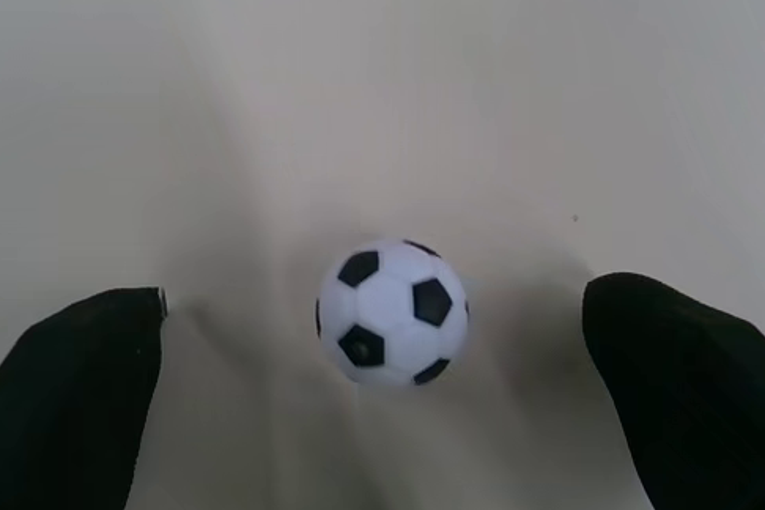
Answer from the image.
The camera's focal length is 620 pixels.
I'm curious how wide the soccer ball located at x=394, y=307 is. Use centimetres. Return JSON.
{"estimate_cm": 2.0}
distance from camera to the soccer ball located at x=394, y=307 (centimetres)? Return JSON.
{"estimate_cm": 7.7}
